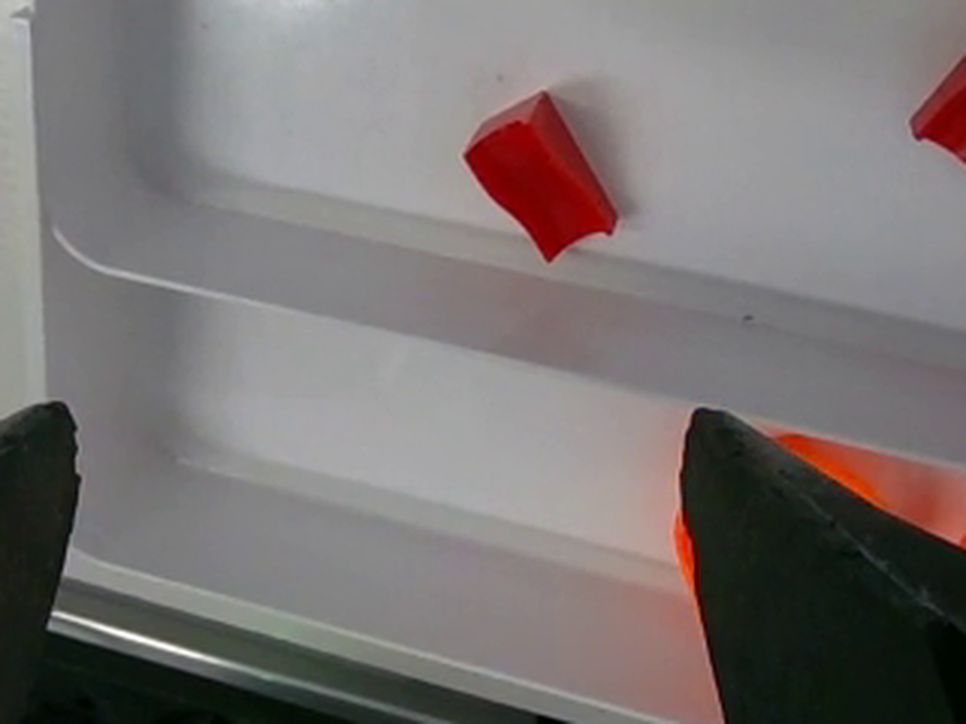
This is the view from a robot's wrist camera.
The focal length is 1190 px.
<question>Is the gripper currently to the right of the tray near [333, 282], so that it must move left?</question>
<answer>Yep.</answer>
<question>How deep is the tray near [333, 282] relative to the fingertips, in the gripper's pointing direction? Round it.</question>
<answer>8 cm.</answer>
